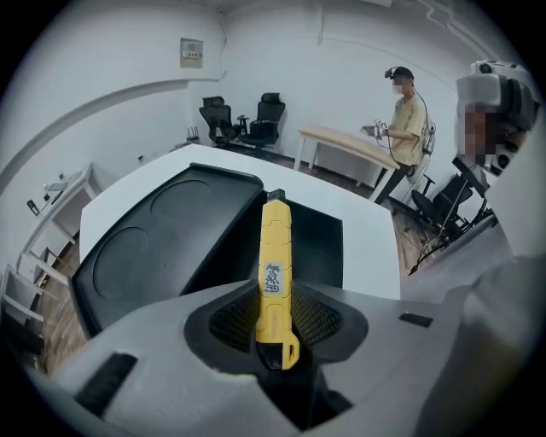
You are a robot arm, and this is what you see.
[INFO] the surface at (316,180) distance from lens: 36.7 centimeters
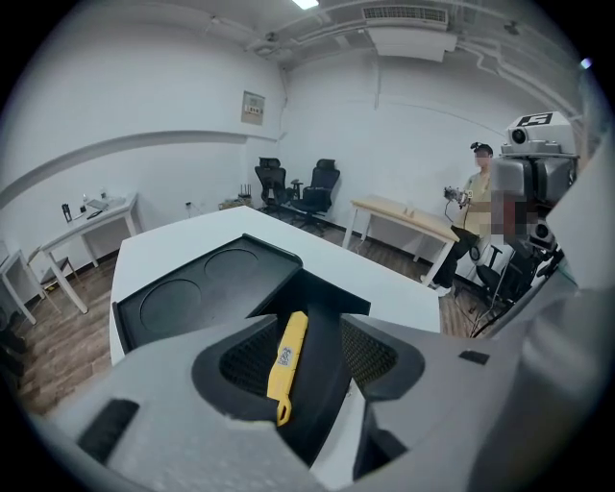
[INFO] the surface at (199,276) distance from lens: 16.8 centimeters
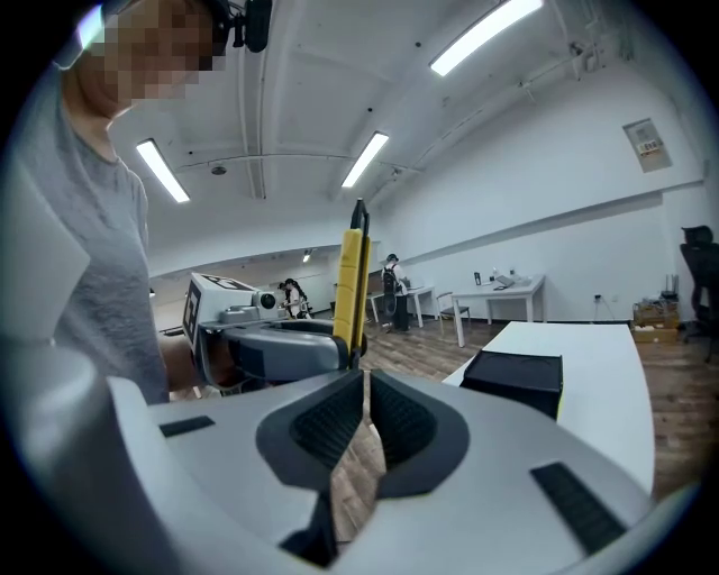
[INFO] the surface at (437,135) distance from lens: 204.0 centimeters
